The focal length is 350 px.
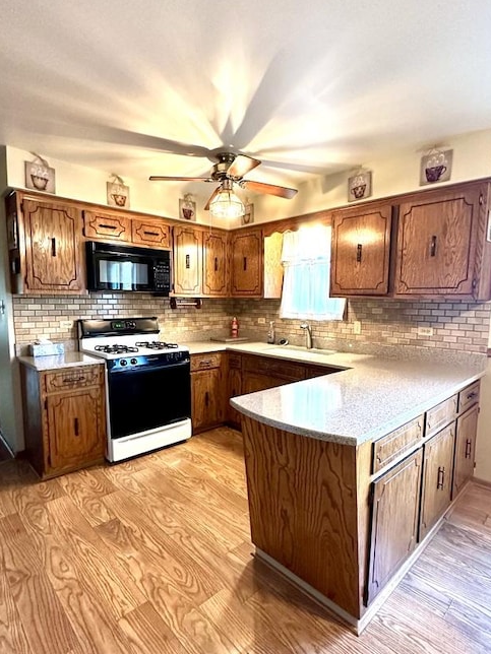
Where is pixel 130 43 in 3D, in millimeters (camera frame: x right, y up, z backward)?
(-500, 1245, -1604)

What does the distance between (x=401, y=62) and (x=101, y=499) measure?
318cm

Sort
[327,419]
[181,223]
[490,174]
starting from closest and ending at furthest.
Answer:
[327,419] < [490,174] < [181,223]

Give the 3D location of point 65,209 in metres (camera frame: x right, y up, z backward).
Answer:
(-1.50, 0.98, -3.03)

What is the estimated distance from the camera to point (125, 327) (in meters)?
3.62

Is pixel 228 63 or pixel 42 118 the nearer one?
pixel 228 63

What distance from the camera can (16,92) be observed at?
2.04m

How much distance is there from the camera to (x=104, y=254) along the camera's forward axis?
3.18 m

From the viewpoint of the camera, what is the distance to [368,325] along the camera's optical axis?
323cm

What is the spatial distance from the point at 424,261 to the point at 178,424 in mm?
2577

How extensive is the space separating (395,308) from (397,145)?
1.27 metres

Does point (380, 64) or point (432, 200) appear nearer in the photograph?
point (380, 64)

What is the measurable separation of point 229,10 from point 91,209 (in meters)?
2.21

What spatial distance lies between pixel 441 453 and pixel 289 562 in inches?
42.9

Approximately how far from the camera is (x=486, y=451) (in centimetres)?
258

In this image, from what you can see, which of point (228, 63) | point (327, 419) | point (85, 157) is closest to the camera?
point (327, 419)

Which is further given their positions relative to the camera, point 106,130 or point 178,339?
point 178,339

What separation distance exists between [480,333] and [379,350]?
0.80 meters

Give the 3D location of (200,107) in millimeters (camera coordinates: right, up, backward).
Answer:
(-254, 1276, -2092)

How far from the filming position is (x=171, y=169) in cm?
320

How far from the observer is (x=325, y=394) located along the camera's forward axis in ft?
6.10

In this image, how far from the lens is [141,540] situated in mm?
2067

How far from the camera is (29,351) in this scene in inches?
121
